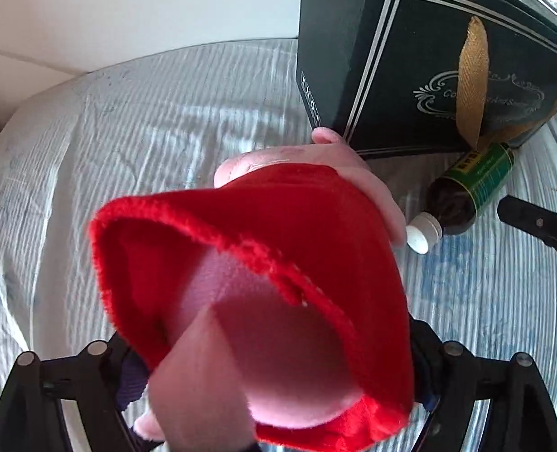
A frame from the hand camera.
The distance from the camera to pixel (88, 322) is 19 centimetres.
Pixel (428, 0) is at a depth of 8 centimetres.
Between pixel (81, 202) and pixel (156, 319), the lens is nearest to pixel (156, 319).
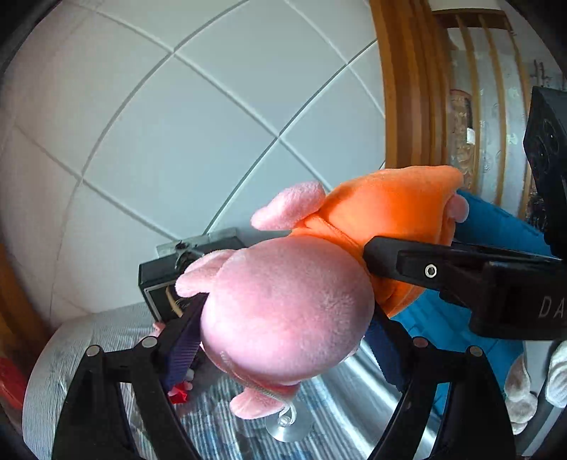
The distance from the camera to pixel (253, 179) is 61 centimetres.
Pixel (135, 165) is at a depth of 45 centimetres.
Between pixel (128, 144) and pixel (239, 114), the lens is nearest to pixel (128, 144).
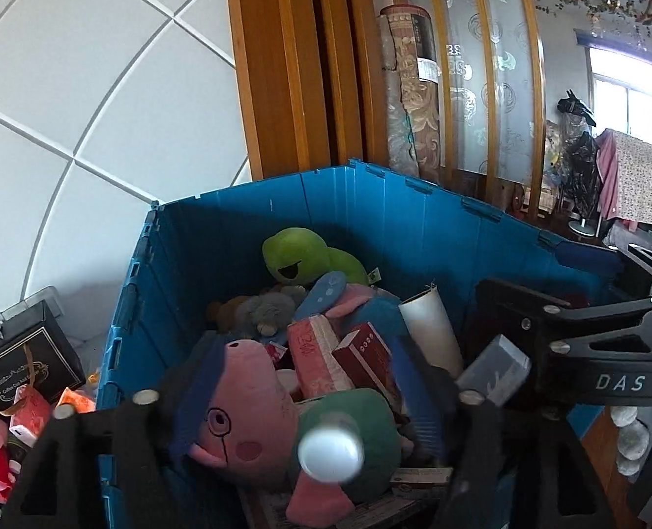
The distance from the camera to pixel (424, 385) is 9 centimetres.
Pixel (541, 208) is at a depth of 269 centimetres.
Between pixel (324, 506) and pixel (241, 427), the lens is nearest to pixel (324, 506).
